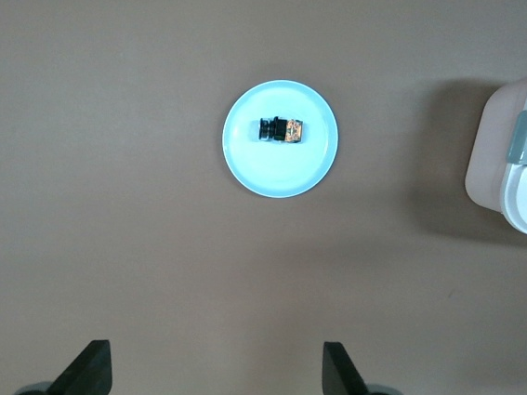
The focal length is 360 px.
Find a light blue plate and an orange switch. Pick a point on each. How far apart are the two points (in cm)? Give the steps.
Light blue plate: at (279, 174), depth: about 60.5 cm
Orange switch: at (283, 131), depth: about 56.6 cm
Difference in the image plane: about 6.2 cm
Depth difference = 60.5 - 56.6 = 3.9 cm
Total distance = sqrt(difference in the image plane^2 + depth difference^2) = sqrt(6.2^2 + 3.9^2) = 7.3 cm
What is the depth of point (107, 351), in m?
0.15
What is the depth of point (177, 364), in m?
0.69
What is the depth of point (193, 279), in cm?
65.5
